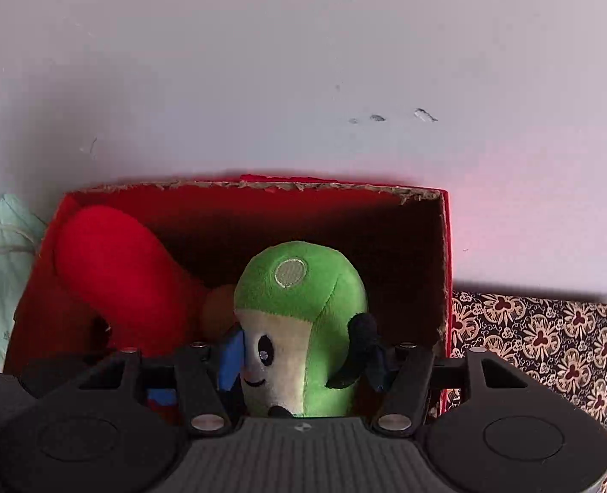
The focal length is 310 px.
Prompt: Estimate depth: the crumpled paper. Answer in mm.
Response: The camera can't see the crumpled paper from here.

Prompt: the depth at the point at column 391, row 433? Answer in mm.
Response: 52 mm

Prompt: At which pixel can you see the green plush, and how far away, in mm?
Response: column 302, row 300, 128 mm

